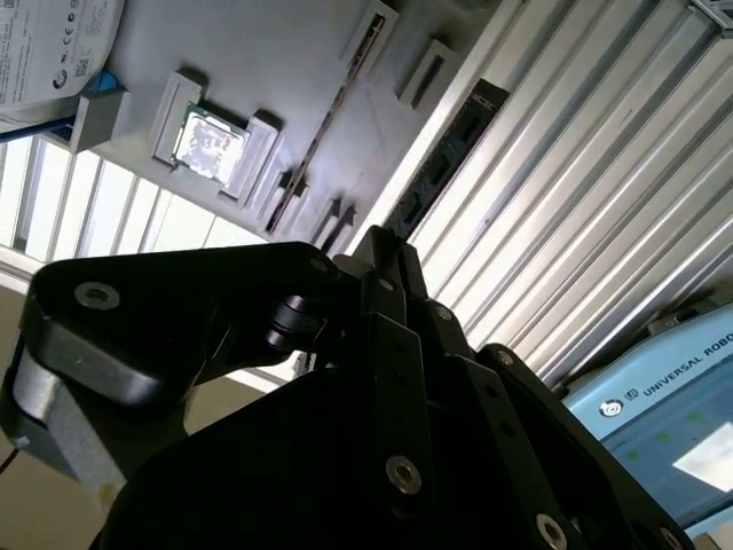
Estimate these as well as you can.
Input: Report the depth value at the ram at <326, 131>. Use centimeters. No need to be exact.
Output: ~27 centimeters.
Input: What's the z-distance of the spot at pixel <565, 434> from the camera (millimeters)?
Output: ~93 millimeters.
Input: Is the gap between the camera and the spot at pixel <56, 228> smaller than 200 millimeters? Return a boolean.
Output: False
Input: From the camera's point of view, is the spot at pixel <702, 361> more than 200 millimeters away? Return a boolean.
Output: True
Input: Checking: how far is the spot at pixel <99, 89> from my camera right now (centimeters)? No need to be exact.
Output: ~25 centimeters.
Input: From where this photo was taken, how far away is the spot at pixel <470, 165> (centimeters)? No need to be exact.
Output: ~28 centimeters.
